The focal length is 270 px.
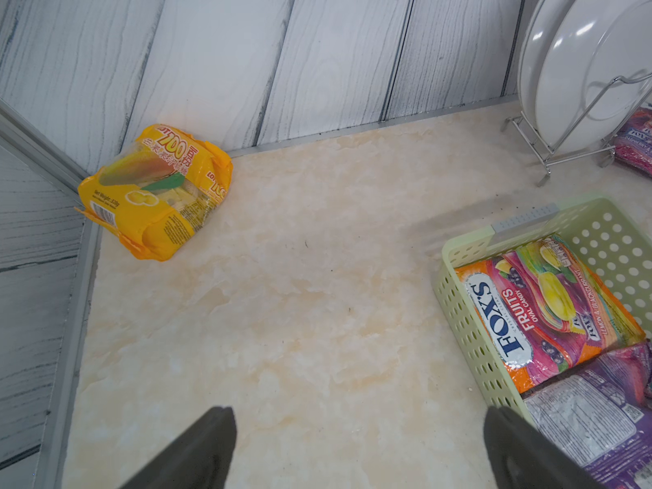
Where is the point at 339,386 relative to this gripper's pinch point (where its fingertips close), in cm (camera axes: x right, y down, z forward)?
(0.7, 9.1, 20.1)

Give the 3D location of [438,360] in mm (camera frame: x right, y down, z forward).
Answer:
(129, 124, 295)

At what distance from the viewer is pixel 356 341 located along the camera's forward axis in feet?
1.027

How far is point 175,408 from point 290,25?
448mm

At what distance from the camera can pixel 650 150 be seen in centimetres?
36.4

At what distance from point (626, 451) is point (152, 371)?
0.475 metres

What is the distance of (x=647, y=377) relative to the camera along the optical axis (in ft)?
0.775

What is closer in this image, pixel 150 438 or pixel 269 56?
pixel 150 438

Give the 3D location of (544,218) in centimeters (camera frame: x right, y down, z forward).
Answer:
(23.6, -2.6, 27.5)

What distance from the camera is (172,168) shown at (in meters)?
0.402

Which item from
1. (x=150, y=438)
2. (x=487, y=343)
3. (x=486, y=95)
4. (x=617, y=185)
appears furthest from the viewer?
(x=486, y=95)

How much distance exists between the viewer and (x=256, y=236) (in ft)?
1.285

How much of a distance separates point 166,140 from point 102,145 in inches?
4.98

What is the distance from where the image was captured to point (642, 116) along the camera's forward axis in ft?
1.284

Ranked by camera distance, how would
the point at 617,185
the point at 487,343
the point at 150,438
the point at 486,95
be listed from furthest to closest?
the point at 486,95 > the point at 617,185 > the point at 150,438 > the point at 487,343

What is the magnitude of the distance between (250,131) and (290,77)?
106 millimetres

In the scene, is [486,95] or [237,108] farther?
[486,95]

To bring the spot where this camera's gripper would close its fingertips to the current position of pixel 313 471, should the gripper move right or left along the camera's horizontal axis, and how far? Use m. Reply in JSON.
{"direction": "left", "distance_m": 0.021}

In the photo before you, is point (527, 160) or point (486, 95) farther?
point (486, 95)

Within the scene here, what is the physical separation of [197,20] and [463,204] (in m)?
0.402

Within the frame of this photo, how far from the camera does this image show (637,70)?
301mm

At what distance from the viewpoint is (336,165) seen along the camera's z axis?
1.445 feet

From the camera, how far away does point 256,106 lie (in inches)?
17.52

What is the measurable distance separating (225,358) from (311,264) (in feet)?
0.474

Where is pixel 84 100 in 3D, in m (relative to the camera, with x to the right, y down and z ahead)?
(-0.316, -0.176, 0.404)

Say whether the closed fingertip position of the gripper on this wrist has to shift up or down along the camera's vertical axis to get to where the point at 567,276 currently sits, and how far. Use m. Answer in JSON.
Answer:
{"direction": "up", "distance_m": 0.023}

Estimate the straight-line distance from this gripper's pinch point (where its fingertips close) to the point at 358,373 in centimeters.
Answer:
22.2
